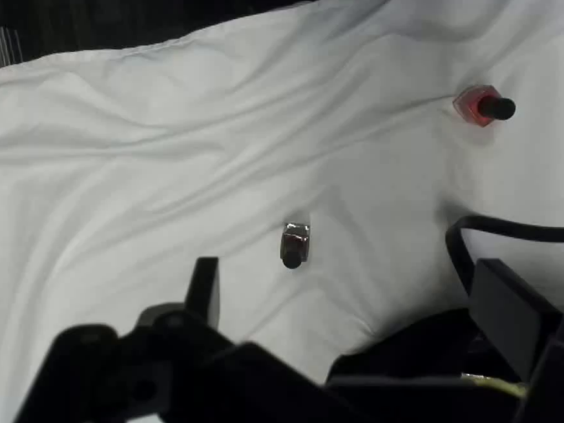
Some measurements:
I want to know how far the red bottle seen at column 473, row 106 is from the camera. (in centimeters) No need to be exact. Leave out the unit.

43

Can you see whether the point at column 13, row 59 or the point at column 559, row 11 is farther from the camera?

point at column 13, row 59

How far would I have to move to get from the point at column 443, row 312 to the red bottle seen at column 473, row 106 in a straight line? (in centimeters) No need to be exact. Leave out the unit.

21

What's the distance to the point at column 2, row 179 from the camera position? (in centimeters) No need to be exact. Leave out the unit.

52

What distance separates the dark bottle seen at column 296, row 241 from the camera? (in centimeters) No need to be exact. Leave out the unit.

49

How far is the point at column 198, row 154 from where the picture was taken? (in centimeters) No need to be exact. Leave out the unit.

49

At what distance from the camera does the point at column 347, row 195 appear? (in centimeters) No need to be exact. Leave out the unit.

48

